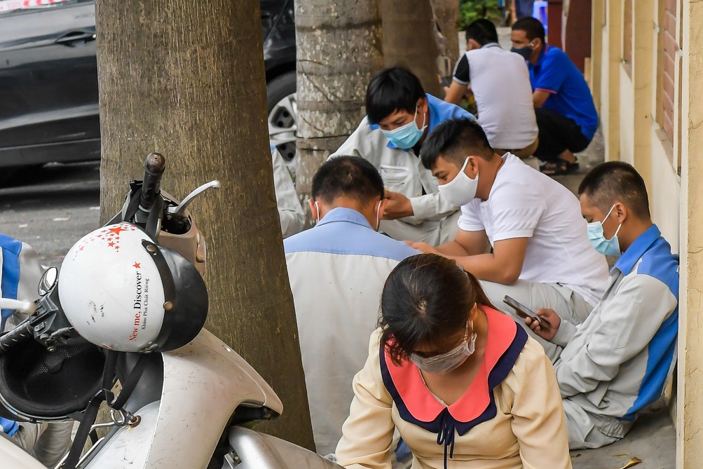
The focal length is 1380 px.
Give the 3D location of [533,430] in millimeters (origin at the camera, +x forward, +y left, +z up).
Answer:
(3542, -470, -505)

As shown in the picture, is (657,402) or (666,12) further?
(666,12)

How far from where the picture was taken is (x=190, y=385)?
10.1 feet

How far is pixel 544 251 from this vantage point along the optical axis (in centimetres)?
632

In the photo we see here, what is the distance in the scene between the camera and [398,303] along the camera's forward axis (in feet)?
11.1

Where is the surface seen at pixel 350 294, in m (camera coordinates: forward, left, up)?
(5.05, 0.01, -0.22)

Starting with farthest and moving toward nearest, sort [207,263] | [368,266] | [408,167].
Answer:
[408,167], [368,266], [207,263]

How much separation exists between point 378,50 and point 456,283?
3.94 metres

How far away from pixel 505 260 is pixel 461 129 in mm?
689

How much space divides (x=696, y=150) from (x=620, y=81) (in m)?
7.86

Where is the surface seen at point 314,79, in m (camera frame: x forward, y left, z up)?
(7.21, 0.19, 0.80)

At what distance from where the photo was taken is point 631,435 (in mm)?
5575

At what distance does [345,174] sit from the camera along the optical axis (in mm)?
5354

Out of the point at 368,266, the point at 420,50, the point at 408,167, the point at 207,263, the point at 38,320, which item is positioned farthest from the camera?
the point at 420,50

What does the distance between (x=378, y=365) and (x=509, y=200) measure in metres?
2.56

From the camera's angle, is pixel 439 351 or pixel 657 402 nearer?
pixel 439 351

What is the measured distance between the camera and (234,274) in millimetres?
4165

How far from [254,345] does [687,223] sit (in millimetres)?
1342

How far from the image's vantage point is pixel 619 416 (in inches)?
215

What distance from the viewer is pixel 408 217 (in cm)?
677

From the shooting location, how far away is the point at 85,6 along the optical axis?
409 inches

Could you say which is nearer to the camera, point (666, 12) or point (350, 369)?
point (350, 369)

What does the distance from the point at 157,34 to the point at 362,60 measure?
320 cm
